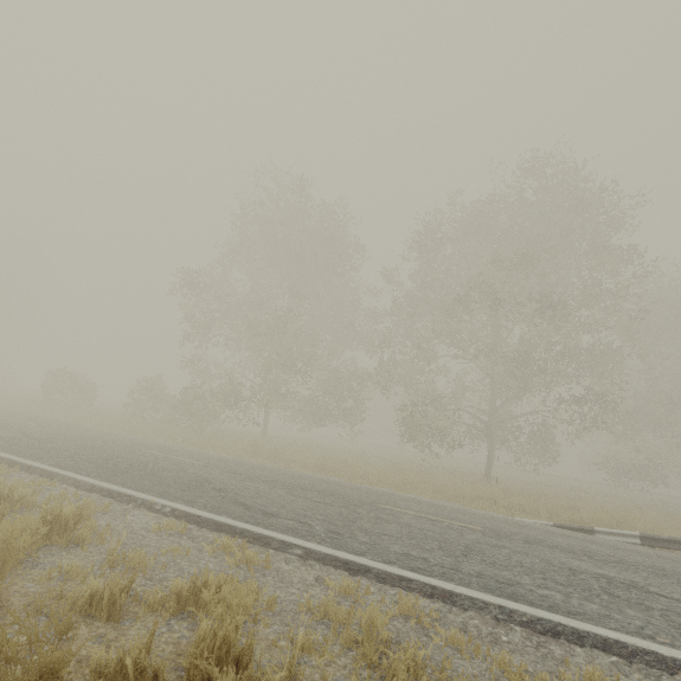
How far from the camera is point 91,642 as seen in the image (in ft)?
9.51

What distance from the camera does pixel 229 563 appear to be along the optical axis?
4.75m

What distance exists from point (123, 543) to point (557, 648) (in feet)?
16.7

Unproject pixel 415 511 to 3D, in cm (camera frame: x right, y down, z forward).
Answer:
(172, 392, 879)

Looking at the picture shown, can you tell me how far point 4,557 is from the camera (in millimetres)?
3097

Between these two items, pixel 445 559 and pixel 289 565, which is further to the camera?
pixel 445 559

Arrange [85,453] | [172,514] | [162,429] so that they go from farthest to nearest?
[162,429]
[85,453]
[172,514]

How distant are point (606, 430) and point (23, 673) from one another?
23.6 meters

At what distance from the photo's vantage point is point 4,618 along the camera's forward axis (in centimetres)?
302

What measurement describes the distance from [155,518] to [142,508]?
0.50 metres

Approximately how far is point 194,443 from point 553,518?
15.0m

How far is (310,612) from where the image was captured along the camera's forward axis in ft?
12.7

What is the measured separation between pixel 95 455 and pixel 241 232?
705 inches

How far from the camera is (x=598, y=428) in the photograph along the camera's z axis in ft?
64.0

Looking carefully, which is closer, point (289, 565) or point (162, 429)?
point (289, 565)

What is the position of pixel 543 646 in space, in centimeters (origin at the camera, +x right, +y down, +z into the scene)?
(208, 314, 395)

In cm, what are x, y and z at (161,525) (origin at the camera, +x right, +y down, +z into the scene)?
(-259, 268, 555)

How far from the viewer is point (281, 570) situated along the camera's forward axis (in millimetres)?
4827

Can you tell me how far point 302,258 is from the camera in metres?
24.0

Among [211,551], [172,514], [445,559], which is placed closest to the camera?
[211,551]

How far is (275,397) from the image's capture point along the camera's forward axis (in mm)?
21473

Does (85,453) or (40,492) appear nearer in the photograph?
(40,492)

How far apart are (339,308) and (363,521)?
21872mm
